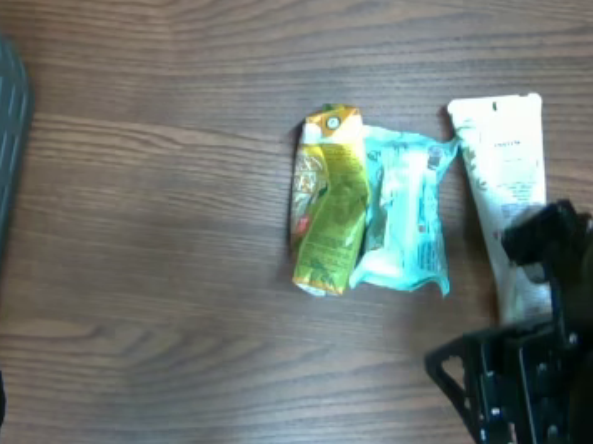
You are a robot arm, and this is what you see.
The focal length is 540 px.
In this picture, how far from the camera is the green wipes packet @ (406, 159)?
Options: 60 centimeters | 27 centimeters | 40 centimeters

40 centimeters

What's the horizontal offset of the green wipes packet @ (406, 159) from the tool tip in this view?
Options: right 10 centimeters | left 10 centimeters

right 10 centimeters

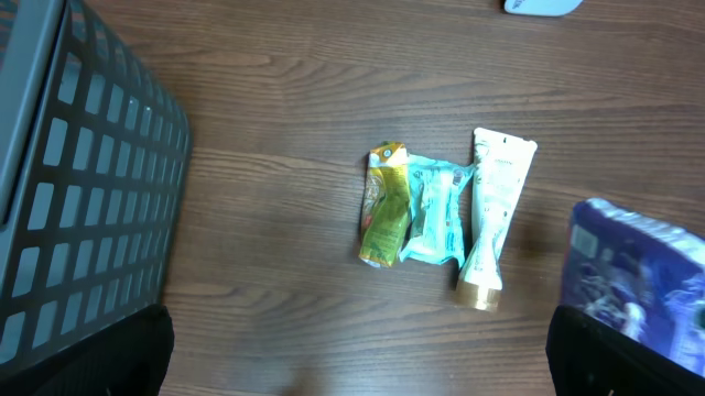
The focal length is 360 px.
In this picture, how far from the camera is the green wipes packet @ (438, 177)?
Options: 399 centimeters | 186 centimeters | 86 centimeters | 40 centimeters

40 centimeters

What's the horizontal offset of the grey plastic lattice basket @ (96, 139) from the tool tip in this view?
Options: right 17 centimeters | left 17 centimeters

left 17 centimeters

